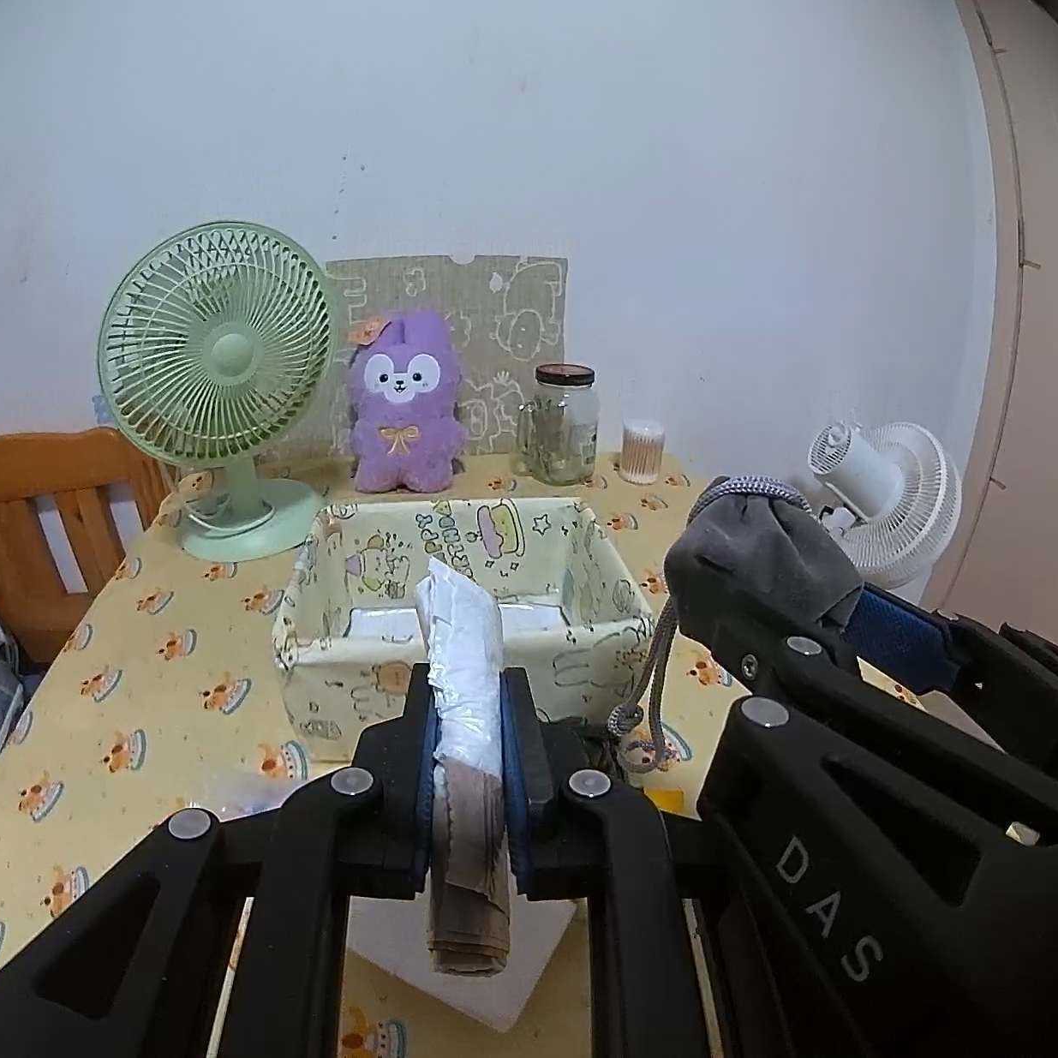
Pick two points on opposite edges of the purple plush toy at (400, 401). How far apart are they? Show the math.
Physical size ≈ 12.5 cm
Endpoints: (352, 405), (457, 398)
Size in the image = sqrt((457 - 352)^2 + (405 - 398)^2) = 105 px
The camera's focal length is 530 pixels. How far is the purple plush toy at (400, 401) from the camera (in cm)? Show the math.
Distance = focal length * physical size / size in the image = 530 * 12.5 / 105 = 63.1 cm
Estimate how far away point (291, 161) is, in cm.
51.0
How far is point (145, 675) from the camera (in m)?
0.349
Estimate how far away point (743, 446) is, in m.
0.775
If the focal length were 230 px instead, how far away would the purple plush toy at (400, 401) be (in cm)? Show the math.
Distance = focal length * physical size / size in the image = 230 * 12.5 / 105 = 27.4 cm
